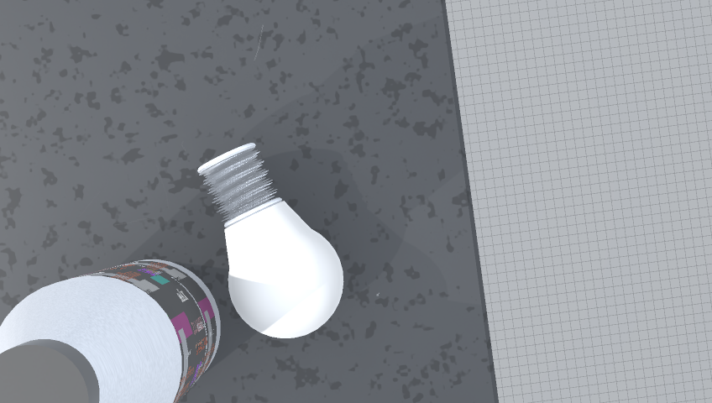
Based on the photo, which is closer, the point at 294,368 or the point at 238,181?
the point at 238,181

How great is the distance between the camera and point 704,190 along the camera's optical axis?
1267 mm

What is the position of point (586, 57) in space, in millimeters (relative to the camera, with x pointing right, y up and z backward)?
(249, 155, -1268)

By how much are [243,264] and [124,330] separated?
0.107 m

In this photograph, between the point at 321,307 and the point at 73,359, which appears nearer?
the point at 73,359

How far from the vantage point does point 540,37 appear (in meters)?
1.268

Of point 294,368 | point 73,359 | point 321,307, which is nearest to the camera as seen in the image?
point 73,359

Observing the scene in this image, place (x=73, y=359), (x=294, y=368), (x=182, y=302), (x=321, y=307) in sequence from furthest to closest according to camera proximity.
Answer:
(x=294, y=368) > (x=321, y=307) > (x=182, y=302) > (x=73, y=359)

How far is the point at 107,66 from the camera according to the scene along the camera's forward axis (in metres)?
0.485

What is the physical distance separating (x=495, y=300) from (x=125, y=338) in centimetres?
95.3

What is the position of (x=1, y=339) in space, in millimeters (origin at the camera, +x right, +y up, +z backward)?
(-105, -41, -349)

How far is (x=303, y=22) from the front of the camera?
0.485 meters

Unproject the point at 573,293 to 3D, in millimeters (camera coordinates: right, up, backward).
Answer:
(234, -99, -1267)

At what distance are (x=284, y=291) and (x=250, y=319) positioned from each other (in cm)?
2.1

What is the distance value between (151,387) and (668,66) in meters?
1.022

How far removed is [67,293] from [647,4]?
1.029 m

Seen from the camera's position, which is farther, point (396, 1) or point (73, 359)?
point (396, 1)

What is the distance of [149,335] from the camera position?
1.155 feet

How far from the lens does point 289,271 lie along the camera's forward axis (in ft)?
1.445

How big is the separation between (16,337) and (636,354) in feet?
3.350

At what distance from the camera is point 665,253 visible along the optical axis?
4.158 ft

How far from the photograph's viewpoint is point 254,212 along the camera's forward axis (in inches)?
17.73

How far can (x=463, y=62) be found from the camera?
1.268m
